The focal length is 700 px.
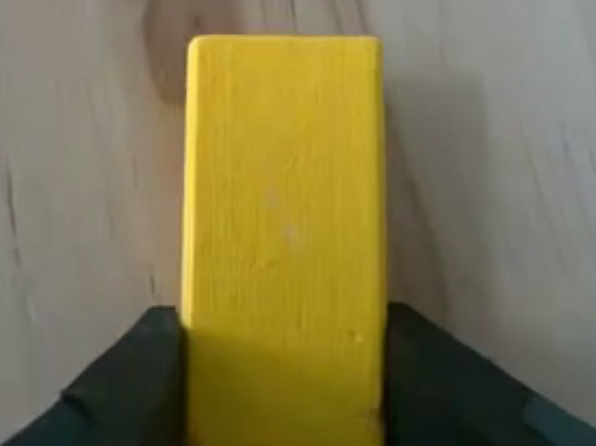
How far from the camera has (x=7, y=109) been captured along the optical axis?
0.372 ft

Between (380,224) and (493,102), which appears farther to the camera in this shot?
(493,102)

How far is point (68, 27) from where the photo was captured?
0.382 feet

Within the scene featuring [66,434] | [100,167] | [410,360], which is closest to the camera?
[66,434]

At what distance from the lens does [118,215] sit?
0.372 feet

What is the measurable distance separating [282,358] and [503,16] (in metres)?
0.074

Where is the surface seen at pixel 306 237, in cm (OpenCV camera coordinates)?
(0.1, 0.2, 9.8)

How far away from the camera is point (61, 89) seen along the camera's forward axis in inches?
4.52

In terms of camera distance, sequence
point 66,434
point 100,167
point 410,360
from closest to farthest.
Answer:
point 66,434 → point 410,360 → point 100,167

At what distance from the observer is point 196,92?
100 millimetres

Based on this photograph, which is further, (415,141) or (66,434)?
(415,141)

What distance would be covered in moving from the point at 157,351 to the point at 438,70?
0.231ft

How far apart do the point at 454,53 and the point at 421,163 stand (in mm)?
21

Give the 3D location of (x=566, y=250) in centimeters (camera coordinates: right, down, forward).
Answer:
(4.4, 0.5, 12.3)

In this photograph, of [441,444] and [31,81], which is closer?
[441,444]

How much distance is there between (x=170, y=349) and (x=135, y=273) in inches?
1.10

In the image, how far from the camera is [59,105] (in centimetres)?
11.5

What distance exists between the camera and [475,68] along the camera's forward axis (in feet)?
0.411

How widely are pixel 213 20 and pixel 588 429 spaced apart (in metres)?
0.085

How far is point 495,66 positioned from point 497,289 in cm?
3.8

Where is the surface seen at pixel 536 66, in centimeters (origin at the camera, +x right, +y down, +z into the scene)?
(4.1, -2.7, 12.7)

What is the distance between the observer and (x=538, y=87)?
0.126m

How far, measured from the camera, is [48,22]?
0.116 metres
